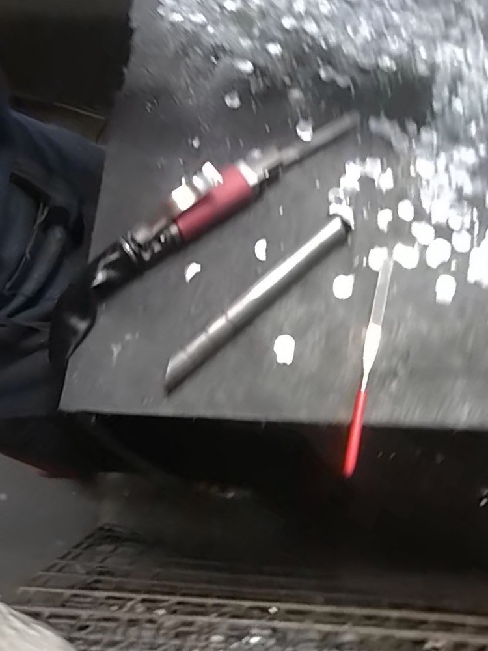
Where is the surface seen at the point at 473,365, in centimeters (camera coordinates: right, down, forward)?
(17.4, 3.0, 32.7)

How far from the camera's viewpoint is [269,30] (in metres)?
0.48

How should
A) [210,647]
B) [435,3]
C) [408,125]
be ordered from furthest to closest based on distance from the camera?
[210,647] > [435,3] > [408,125]

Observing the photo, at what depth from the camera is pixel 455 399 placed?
0.32 metres

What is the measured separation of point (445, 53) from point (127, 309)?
41.5 centimetres

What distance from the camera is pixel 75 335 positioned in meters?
0.34

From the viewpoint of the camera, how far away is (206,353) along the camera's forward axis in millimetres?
328

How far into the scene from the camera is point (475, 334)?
335mm

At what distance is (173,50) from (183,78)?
47mm

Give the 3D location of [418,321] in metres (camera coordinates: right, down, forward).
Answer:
(0.137, -0.003, 0.339)

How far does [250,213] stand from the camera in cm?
38.3

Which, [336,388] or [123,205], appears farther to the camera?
[123,205]

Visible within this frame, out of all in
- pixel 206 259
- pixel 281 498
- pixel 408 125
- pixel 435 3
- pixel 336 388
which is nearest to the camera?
pixel 336 388

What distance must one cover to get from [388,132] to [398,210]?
8.9cm

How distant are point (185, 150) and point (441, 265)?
258 mm

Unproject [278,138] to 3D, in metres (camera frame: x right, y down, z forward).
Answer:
(0.033, -0.181, 0.418)

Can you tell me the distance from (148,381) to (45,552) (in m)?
0.97

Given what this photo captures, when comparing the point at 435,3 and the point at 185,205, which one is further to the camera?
the point at 435,3

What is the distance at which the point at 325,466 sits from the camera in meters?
1.08

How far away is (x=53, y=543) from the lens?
1062 mm

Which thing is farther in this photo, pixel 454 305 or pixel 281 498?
pixel 281 498

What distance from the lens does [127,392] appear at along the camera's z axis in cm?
32.8

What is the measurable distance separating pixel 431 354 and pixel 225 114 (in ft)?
0.98
